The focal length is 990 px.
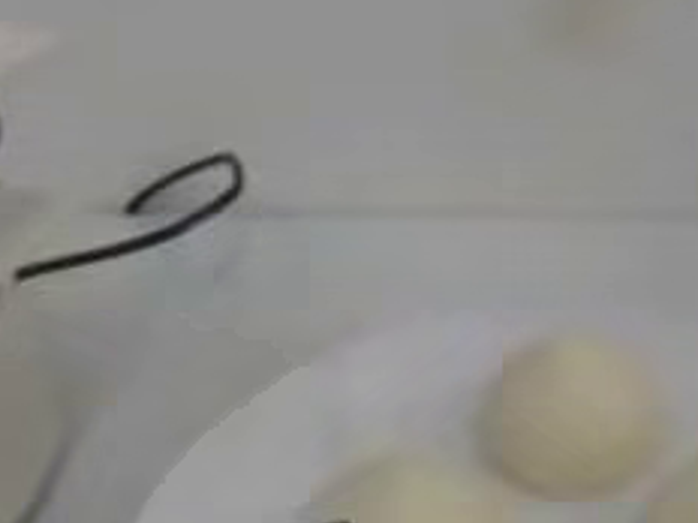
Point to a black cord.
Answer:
(166, 229)

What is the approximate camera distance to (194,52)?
66.6 cm

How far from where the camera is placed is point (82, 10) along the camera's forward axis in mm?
670

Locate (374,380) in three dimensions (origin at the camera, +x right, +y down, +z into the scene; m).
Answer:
(0.014, 0.057, 0.482)

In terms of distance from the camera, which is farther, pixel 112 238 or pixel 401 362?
pixel 112 238

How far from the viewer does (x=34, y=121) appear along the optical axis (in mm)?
710

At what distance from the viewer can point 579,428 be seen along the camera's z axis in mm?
417

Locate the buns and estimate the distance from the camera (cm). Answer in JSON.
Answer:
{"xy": [573, 410], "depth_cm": 42.2}

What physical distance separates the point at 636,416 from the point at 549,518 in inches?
2.52

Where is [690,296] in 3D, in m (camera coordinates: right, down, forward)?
(0.206, 0.021, 0.575)

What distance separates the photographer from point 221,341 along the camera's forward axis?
582 millimetres

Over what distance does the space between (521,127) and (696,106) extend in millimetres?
113

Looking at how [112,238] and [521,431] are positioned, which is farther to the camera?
[112,238]

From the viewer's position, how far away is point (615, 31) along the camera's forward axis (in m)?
0.604

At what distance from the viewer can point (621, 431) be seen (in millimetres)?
416

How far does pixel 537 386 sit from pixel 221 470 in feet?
0.465

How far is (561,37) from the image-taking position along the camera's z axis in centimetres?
61.3

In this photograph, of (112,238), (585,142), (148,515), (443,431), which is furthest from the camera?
(112,238)

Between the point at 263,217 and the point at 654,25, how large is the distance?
11.62 inches
